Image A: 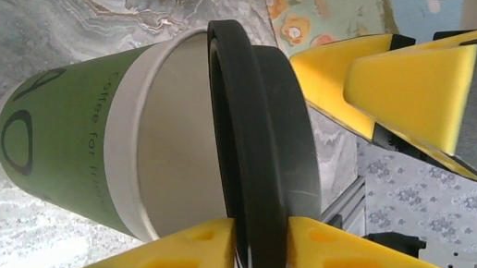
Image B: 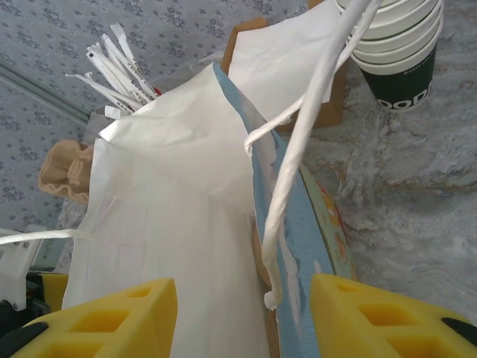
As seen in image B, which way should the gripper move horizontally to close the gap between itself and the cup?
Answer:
Right.
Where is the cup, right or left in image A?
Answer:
Left.
